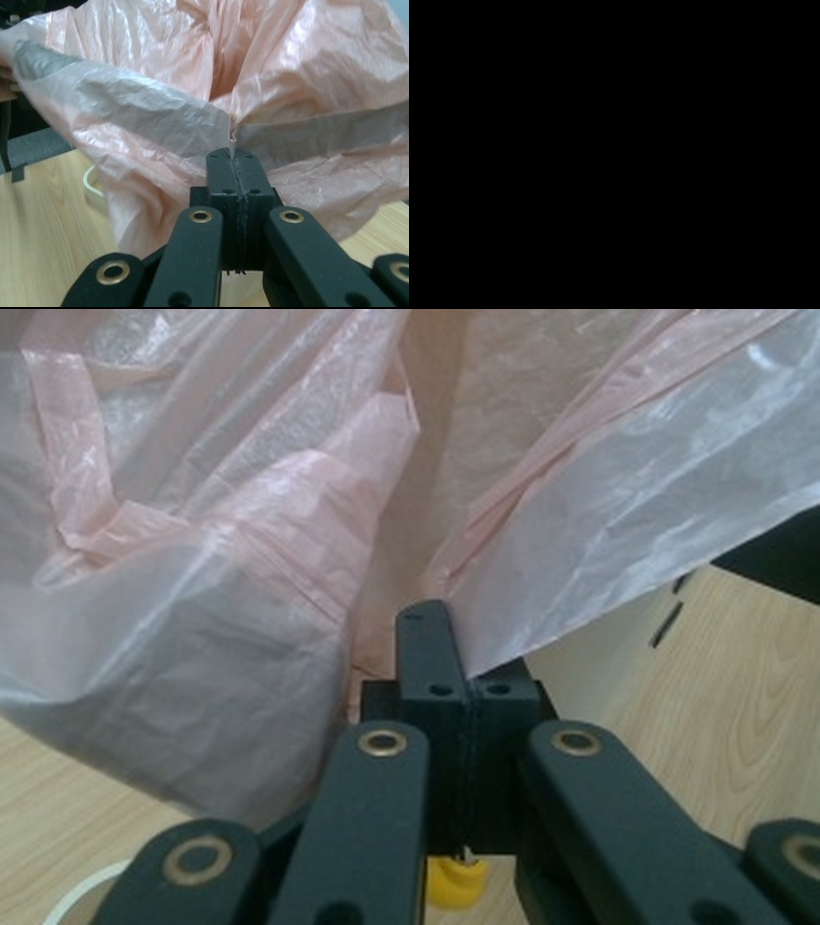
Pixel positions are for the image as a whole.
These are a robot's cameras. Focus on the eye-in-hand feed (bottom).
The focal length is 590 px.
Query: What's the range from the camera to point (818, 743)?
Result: 17.2 inches.
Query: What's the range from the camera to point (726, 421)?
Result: 3.6 inches.
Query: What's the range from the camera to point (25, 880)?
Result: 11.4 inches.
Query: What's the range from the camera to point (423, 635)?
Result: 3.9 inches.
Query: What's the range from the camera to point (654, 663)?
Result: 19.3 inches.
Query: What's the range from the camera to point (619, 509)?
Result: 3.6 inches.
